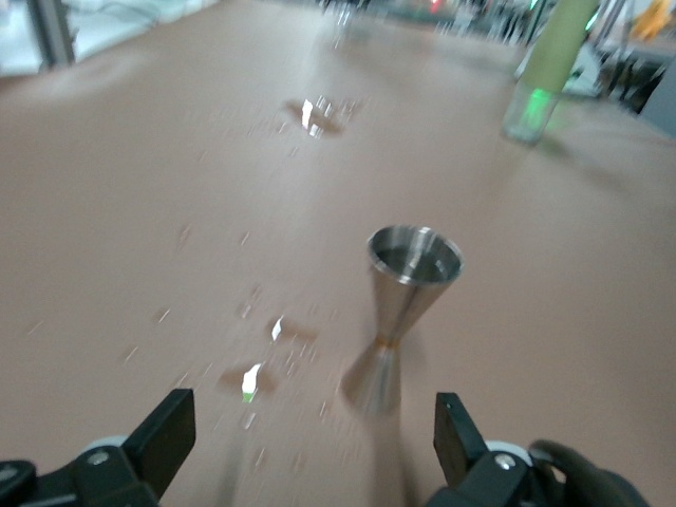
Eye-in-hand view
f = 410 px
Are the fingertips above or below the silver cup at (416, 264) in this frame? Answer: Below.
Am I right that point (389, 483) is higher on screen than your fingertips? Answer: No.
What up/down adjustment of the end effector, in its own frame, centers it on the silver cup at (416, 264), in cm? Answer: Up 5.3 centimeters.
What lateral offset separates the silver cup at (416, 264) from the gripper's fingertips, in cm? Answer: Right 5.1 centimeters.
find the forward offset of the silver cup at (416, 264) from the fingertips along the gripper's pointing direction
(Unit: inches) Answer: Around 2.5 inches.
